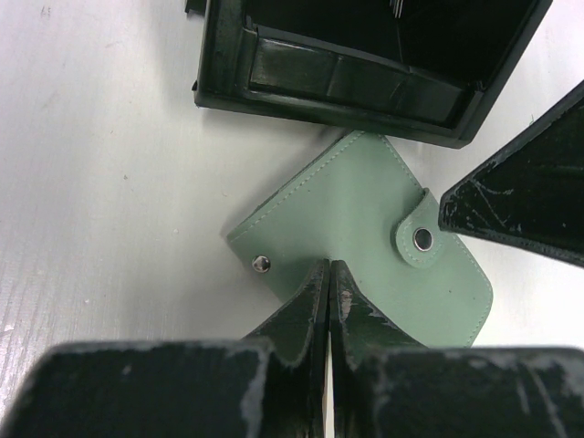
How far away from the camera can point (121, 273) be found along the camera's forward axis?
137 millimetres

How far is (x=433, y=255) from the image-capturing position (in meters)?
0.163

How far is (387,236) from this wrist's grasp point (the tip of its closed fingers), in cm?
3.1

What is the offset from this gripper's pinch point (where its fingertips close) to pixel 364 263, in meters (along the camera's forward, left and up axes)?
(0.009, -0.015, 0.001)

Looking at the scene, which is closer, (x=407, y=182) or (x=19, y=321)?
(x=19, y=321)

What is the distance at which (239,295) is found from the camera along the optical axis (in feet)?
0.490

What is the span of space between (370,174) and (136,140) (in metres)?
0.090

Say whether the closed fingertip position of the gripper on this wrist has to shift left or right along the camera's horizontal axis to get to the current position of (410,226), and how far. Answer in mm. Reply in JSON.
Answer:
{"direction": "right", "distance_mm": 35}

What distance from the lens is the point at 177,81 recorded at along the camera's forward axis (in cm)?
15.8

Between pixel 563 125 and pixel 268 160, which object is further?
pixel 268 160

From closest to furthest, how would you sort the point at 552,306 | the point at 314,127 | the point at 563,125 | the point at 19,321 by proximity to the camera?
the point at 563,125 → the point at 19,321 → the point at 314,127 → the point at 552,306

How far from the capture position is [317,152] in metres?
0.175

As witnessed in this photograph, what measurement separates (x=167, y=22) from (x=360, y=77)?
8.1 cm

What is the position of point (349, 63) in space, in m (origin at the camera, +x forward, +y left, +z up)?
(0.137, -0.021, 0.055)

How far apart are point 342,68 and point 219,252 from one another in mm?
80

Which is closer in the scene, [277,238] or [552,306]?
[277,238]

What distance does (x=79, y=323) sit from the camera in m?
0.130

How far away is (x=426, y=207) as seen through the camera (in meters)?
0.166

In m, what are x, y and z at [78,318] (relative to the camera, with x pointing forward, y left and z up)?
(0.129, 0.066, -0.031)

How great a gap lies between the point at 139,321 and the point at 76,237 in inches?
1.32

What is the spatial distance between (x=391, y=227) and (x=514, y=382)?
0.136 m

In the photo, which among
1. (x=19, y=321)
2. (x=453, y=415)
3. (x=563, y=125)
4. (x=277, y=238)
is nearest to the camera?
(x=453, y=415)

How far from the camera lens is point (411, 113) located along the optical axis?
0.158 meters

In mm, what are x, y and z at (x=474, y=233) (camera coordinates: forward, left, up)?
(121, -59, -5)

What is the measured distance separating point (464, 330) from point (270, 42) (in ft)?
0.461

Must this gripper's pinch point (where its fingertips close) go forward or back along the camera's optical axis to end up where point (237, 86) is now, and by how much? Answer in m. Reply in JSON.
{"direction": "back", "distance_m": 0.019}

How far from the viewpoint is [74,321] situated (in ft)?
0.423
